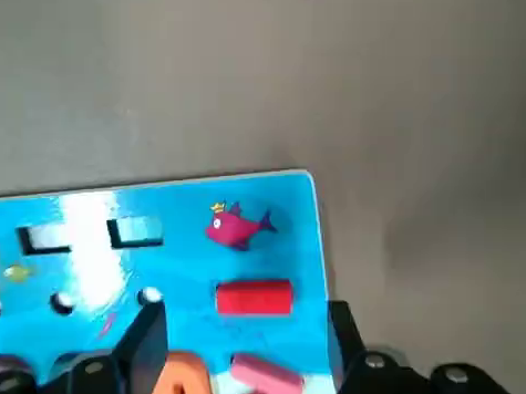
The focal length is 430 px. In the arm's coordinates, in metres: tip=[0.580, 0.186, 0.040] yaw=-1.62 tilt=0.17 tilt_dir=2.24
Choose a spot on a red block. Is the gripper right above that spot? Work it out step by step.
Red block: at (240, 298)
Spot straight below the gripper: (263, 272)
Offset right in the picture ≈ -0.009 m
Offset up in the picture ≈ -0.009 m
Picture right, in the arm's axes = (cos(yaw), sin(yaw)) = (cos(-1.62), sin(-1.62)) = (-0.049, -0.999)
Picture up, in the arm's axes = (-sin(yaw), cos(yaw)) = (0.999, -0.049)
Move = offset right × picture right + offset up × picture up = -0.009 × (-0.049, -0.999) + (-0.009) × (0.999, -0.049) = (-0.009, 0.009) m
Target = tip + move = (0.580, 0.186) + (-0.009, 0.009) = (0.571, 0.195) m
Distance to move = √((-0.009)² + 0.009²) = 0.013 m
Lined up (within 0.02 m)? 0.013 < 0.02, so yes
